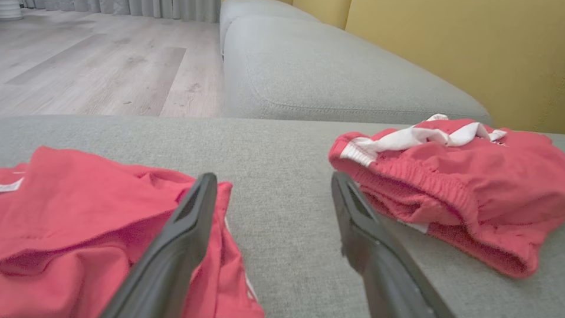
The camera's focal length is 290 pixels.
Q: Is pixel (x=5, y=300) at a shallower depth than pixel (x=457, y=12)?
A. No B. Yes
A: B
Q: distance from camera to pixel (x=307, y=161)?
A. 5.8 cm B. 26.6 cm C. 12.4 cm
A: B
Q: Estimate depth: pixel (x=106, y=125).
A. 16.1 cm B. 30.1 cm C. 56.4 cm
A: B
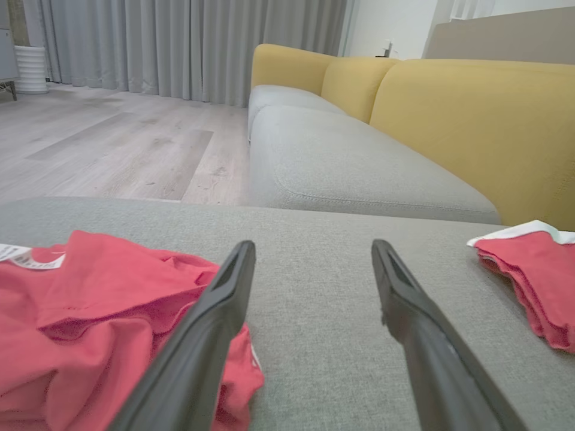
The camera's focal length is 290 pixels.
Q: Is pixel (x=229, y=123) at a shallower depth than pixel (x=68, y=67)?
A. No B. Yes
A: B
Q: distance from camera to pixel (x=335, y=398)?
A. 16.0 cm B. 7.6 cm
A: A
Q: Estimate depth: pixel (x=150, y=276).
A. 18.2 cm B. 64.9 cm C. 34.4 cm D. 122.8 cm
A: A
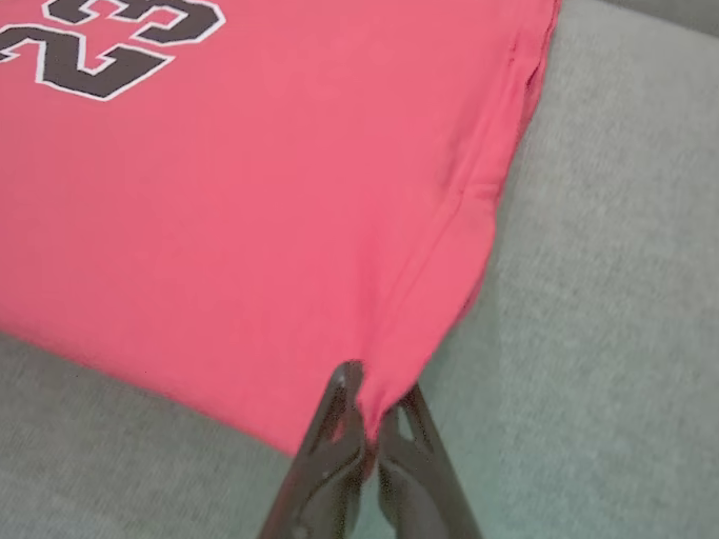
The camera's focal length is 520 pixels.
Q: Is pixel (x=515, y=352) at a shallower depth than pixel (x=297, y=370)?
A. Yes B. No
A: B
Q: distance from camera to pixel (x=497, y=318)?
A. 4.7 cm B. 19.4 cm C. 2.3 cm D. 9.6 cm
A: B
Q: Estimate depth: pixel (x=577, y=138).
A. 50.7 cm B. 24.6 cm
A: B
